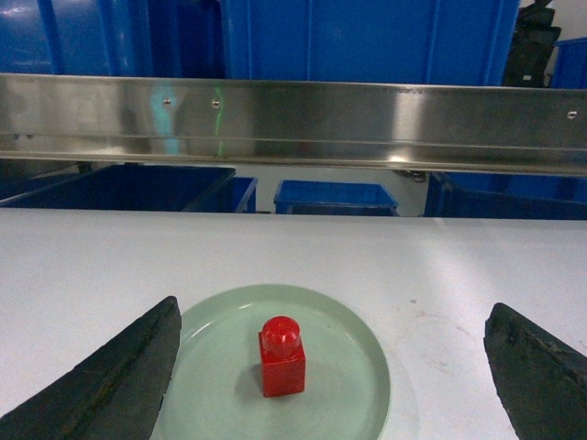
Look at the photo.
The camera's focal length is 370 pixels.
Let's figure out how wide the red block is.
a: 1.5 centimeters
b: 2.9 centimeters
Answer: b: 2.9 centimeters
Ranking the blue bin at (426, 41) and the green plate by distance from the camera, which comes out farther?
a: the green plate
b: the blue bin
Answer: b: the blue bin
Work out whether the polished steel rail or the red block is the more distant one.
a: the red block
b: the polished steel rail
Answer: b: the polished steel rail
